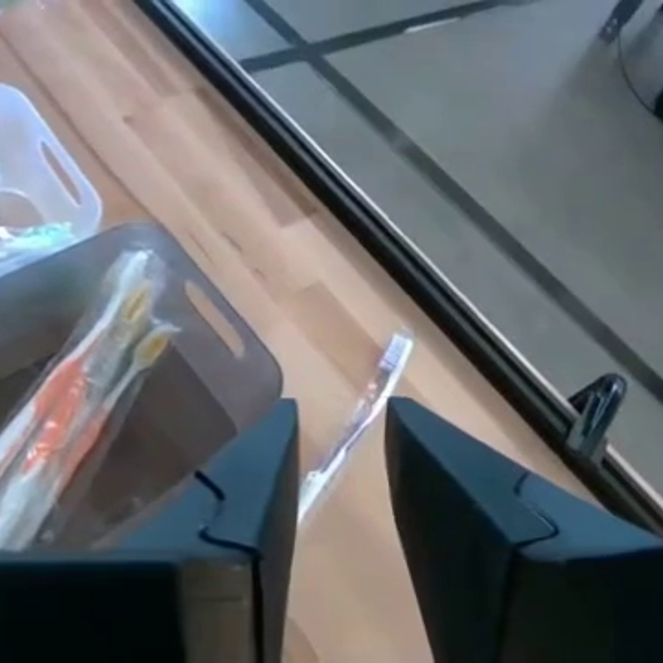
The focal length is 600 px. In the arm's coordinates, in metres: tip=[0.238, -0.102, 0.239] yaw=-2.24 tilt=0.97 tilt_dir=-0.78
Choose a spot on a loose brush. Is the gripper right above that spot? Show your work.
Loose brush: pixel (354, 428)
Where the gripper would land: (235, 628)
Gap right in the image ≈ 0.070 m
Gap up in the image ≈ 0.120 m
Image right, in the arm's axes = (cos(yaw), sin(yaw)) = (cos(-2.24), sin(-2.24)) = (-0.620, -0.784)
Image up, in the arm's axes = (-sin(yaw), cos(yaw)) = (0.784, -0.620)
Move = gap right · image right + gap up · image up = 0.070 · (-0.620, -0.784) + 0.120 · (0.784, -0.620) = (0.051, -0.129) m
New position = tip + move = (0.238, -0.102) + (0.051, -0.129) = (0.289, -0.231) m
Length of the move = √(0.051² + (-0.129)²) = 0.139 m
Lined up (within 0.02 m)? 0.139 ≥ 0.02, so no
